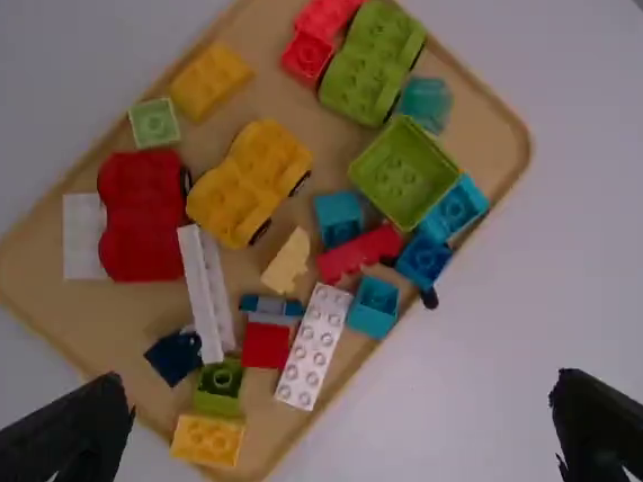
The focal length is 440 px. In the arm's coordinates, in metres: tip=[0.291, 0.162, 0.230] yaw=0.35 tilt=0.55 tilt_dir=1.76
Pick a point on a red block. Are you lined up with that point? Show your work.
Red block: at (267, 341)
Where the gripper would land: (310, 309)
Gap right in the picture ≈ -0.032 m
Gap up in the picture ≈ -0.023 m
Picture right, in the arm's axes = (cos(yaw), sin(yaw)) = (cos(0.35), sin(0.35)) = (0.939, 0.343)
Picture up, in the arm's axes = (-sin(yaw), cos(yaw)) = (-0.343, 0.939)
Move = gap right × picture right + gap up × picture up = -0.032 × (0.939, 0.343) + (-0.023) × (-0.343, 0.939) = (-0.022, -0.033) m
New position = tip + move = (0.291, 0.162) + (-0.022, -0.033) = (0.269, 0.129) m
Distance to move = √((-0.022)² + (-0.033)²) = 0.040 m
Lined up (within 0.02 m)? 0.040 ≥ 0.02, so no
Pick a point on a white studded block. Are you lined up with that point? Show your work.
White studded block: at (322, 322)
Where the gripper would land: (310, 309)
Gap right in the picture ≈ 0.010 m
Gap up in the picture ≈ -0.011 m
Picture right, in the arm's axes = (cos(yaw), sin(yaw)) = (cos(0.35), sin(0.35)) = (0.939, 0.343)
Picture up, in the arm's axes = (-sin(yaw), cos(yaw)) = (-0.343, 0.939)
Move = gap right × picture right + gap up × picture up = 0.010 × (0.939, 0.343) + (-0.011) × (-0.343, 0.939) = (0.013, -0.007) m
New position = tip + move = (0.291, 0.162) + (0.013, -0.007) = (0.304, 0.155) m
Distance to move = √(0.013² + (-0.007)²) = 0.015 m
Lined up (within 0.02 m)? 0.015 < 0.02, so yes
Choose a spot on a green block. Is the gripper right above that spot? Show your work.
Green block: at (154, 124)
Where the gripper would land: (310, 309)
Gap right in the picture ≈ -0.118 m
Gap up in the picture ≈ 0.139 m
Picture right, in the arm's axes = (cos(yaw), sin(yaw)) = (cos(0.35), sin(0.35)) = (0.939, 0.343)
Picture up, in the arm's axes = (-sin(yaw), cos(yaw)) = (-0.343, 0.939)
Move = gap right × picture right + gap up × picture up = -0.118 × (0.939, 0.343) + 0.139 × (-0.343, 0.939) = (-0.158, 0.090) m
New position = tip + move = (0.291, 0.162) + (-0.158, 0.090) = (0.133, 0.252) m
Distance to move = √((-0.158)² + 0.090²) = 0.182 m
Lined up (within 0.02 m)? 0.182 ≥ 0.02, so no
